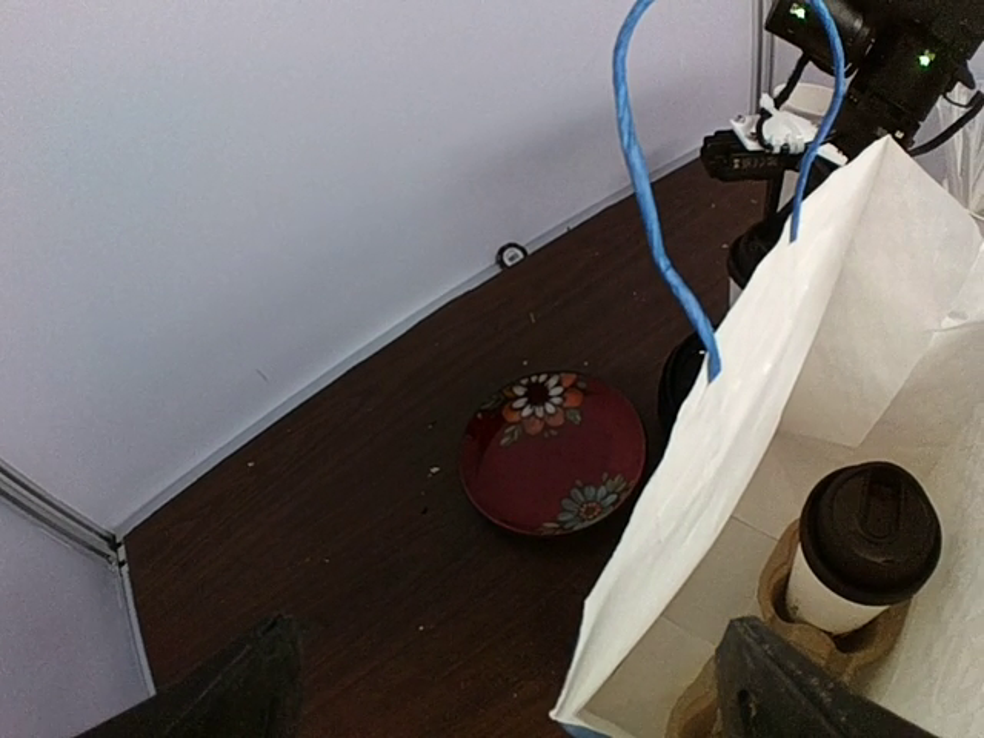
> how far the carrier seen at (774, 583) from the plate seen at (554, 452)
208mm
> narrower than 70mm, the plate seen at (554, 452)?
no
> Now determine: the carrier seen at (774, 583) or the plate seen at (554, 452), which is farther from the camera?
the plate
